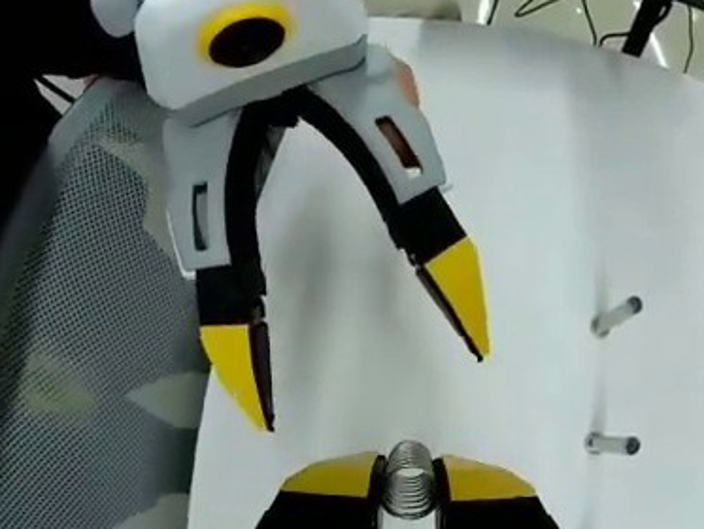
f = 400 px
1. Between point (640, 478) and point (519, 21), which is at greater depth?
point (519, 21)
2. Point (155, 51) closer than point (650, 97)? Yes or no?
yes
3. how far is it point (519, 21) to point (155, 51)
Give it in centimeters.
around 197.2 cm
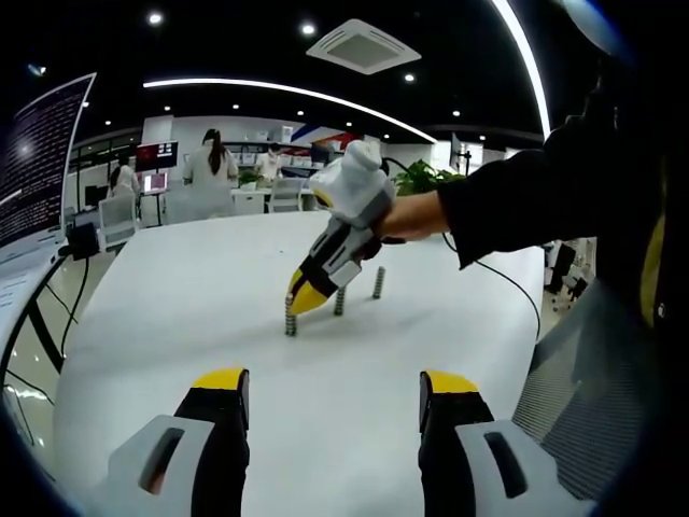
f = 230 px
4. Between point (174, 157) and point (363, 361), which is at greater depth?
point (174, 157)
5. Point (309, 261) closer than point (452, 270)? Yes or no?
yes
6. how far is it point (363, 361) to point (258, 93)
Give it in centimeters.
around 544.6 cm
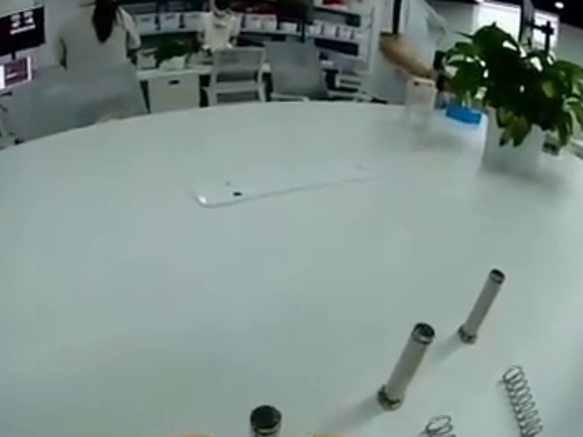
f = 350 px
7. Between point (298, 139) and point (493, 236), which is at greater depth?
point (298, 139)
8. Point (319, 431) closer than point (57, 87)? Yes or no?
yes
9. how far is it point (298, 139) to point (493, 236)
Give it in centimeters.
around 40.7 cm
